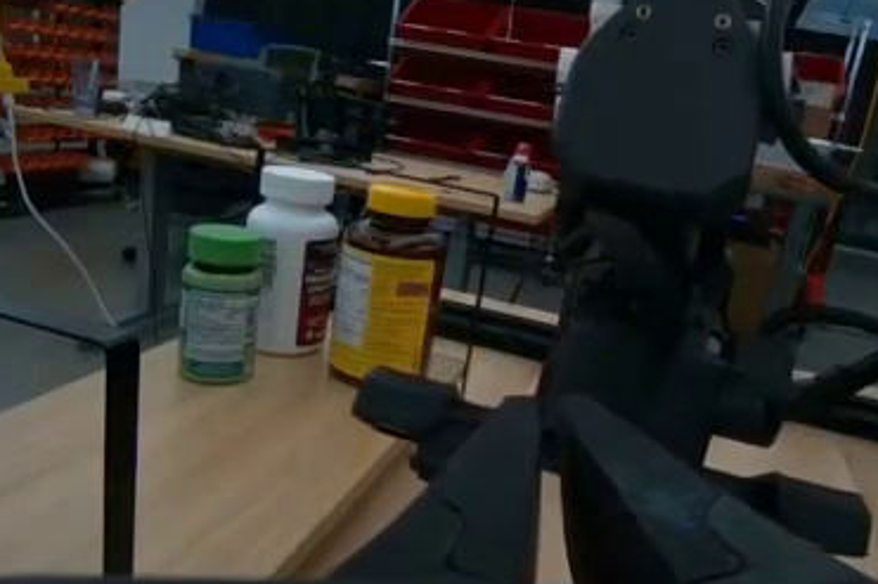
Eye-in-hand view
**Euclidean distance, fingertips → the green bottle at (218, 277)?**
About 40.2 centimeters.

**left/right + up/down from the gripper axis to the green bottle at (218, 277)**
Left 17.8 centimeters / down 8.8 centimeters.

